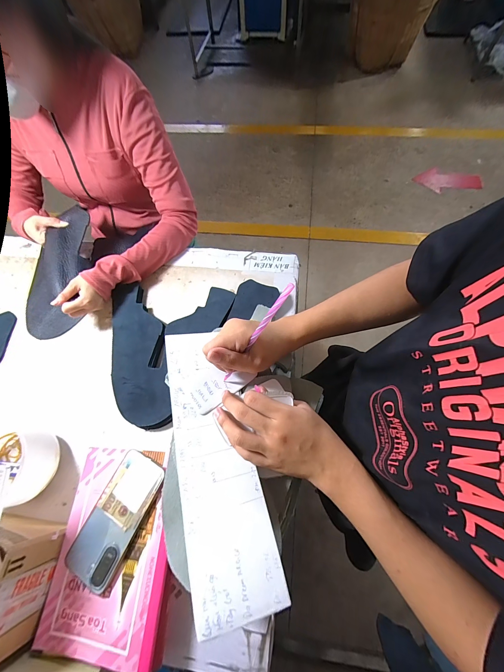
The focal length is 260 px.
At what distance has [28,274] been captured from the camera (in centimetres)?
64.0

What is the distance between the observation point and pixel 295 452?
0.989 ft

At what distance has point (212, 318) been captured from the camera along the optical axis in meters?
0.541

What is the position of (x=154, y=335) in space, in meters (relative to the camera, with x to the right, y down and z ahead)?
(-0.198, -0.001, 0.527)

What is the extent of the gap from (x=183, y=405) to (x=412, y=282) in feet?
1.153

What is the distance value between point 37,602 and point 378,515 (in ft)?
1.543

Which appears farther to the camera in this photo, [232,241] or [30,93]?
[232,241]

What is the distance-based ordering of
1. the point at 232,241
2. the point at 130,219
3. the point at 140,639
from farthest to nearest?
the point at 232,241 > the point at 130,219 > the point at 140,639

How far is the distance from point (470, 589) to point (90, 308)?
66.1cm

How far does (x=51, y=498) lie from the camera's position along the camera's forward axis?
449 mm

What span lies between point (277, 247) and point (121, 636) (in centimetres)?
181.0

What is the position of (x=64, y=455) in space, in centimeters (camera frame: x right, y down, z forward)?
(-34.4, 21.9, 47.7)

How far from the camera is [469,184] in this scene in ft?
6.154

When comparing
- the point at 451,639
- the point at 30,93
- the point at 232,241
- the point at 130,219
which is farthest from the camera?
the point at 232,241

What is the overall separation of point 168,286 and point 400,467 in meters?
0.549

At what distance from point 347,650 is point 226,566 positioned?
100.0cm

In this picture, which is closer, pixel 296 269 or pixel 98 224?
pixel 296 269

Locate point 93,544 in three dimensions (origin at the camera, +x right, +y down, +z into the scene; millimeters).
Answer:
(-233, 305, 380)

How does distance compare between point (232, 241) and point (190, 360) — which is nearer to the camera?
point (190, 360)

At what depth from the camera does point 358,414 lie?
338mm

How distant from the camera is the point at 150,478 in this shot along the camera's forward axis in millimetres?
405

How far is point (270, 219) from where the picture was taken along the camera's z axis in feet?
6.223

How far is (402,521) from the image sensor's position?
0.273 m
